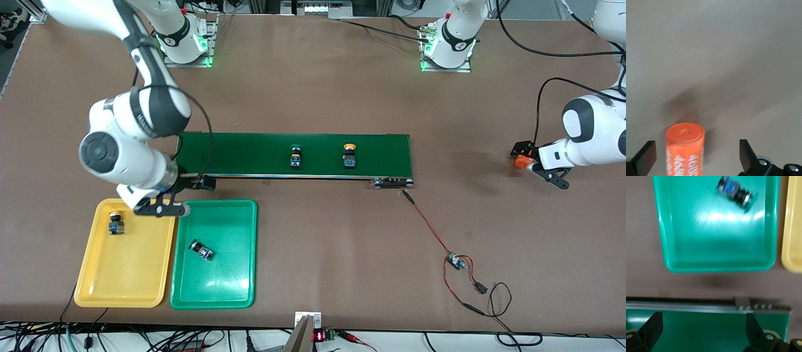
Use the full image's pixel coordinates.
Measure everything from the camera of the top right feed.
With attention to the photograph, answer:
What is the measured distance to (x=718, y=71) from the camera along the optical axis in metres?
0.18

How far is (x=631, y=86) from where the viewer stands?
16.0 cm

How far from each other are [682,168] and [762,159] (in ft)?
0.32

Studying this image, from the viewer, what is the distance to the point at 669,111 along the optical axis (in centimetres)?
18.1

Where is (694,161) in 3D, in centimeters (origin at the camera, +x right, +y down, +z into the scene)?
(-2.3, 8.5, 16.2)

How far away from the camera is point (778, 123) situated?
227mm

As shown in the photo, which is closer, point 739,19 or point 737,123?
point 739,19

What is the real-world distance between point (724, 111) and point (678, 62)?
9.1 cm

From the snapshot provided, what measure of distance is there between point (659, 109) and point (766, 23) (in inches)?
6.74

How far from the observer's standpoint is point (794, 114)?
0.23 metres

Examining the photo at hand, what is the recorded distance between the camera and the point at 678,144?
0.15 meters

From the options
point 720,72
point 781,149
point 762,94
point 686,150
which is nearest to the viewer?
point 686,150

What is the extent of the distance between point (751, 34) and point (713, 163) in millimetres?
195

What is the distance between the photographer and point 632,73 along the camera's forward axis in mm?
157

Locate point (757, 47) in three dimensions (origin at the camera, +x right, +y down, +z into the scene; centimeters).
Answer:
(5.5, -5.2, 18.4)

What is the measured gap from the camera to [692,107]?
187mm

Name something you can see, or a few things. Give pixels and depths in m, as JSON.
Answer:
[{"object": "orange cylinder", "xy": [685, 148], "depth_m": 0.155}]

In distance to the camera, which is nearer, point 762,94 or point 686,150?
point 686,150
